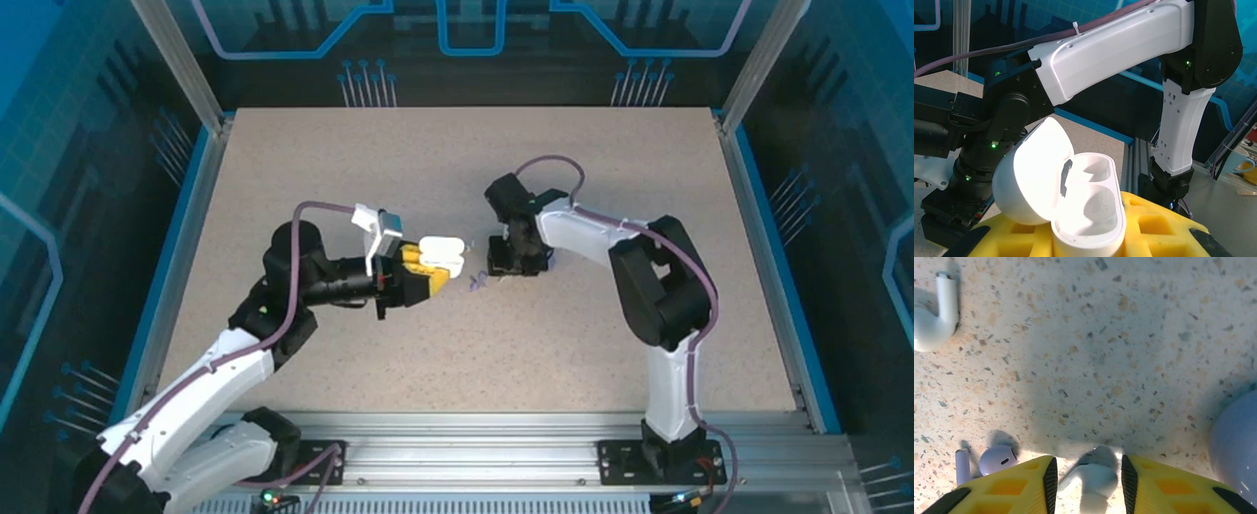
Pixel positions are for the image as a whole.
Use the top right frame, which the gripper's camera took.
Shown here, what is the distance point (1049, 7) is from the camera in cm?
66.0

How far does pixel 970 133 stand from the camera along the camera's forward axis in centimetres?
23.2

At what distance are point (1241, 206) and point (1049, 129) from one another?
2.585 ft

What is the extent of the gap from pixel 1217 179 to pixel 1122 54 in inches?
27.55

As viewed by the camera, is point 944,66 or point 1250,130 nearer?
point 1250,130

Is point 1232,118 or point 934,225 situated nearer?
point 934,225

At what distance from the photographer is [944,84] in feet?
2.21

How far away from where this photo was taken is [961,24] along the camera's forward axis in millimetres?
719

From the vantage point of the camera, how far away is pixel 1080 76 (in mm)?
221

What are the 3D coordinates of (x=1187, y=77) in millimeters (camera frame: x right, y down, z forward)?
(136, -68, 277)

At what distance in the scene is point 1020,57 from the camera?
8.81 inches

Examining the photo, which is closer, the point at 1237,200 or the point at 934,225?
the point at 934,225

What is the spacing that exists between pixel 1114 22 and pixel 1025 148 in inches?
7.75

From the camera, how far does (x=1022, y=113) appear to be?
206 mm

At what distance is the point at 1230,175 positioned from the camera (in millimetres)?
769

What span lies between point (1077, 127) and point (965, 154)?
0.49 metres

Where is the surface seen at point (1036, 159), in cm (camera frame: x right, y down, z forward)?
(-1.6, 1.0, 6.9)
